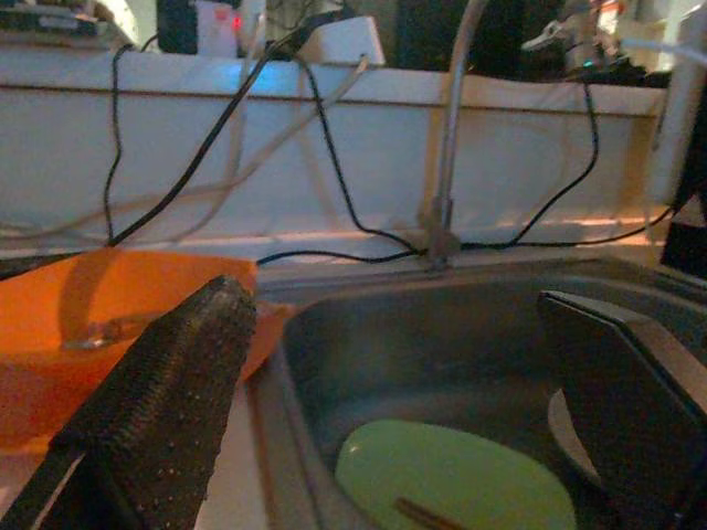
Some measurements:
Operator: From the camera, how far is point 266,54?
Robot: 46.4 centimeters.
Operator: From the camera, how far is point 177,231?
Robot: 51.6 centimeters.
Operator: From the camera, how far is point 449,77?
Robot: 50.5 centimeters.
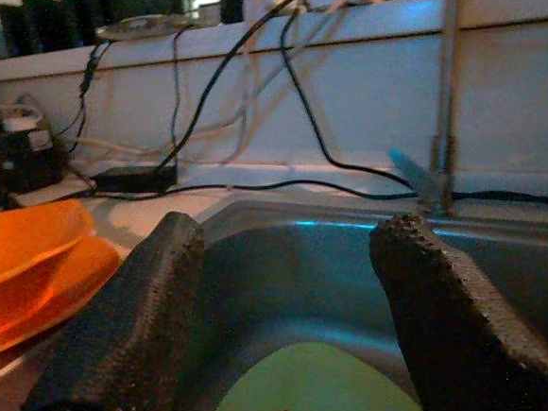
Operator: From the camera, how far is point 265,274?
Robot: 47.0 centimeters.
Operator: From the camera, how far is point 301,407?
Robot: 40.4 centimeters.
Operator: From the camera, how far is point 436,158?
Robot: 42.6 centimeters.
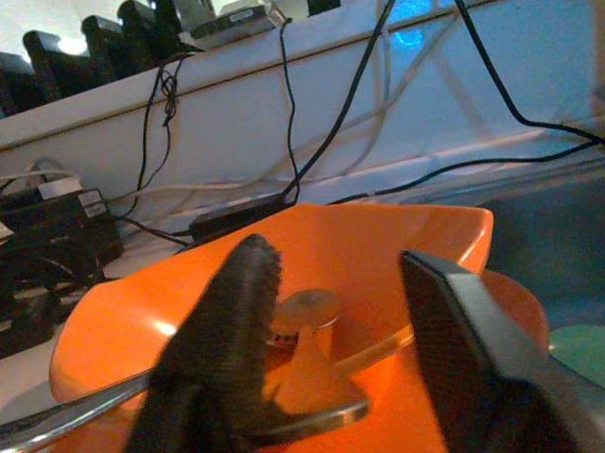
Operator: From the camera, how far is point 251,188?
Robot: 54.1 centimeters.
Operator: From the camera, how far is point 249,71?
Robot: 48.6 centimeters.
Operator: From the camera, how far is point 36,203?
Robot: 51.2 centimeters.
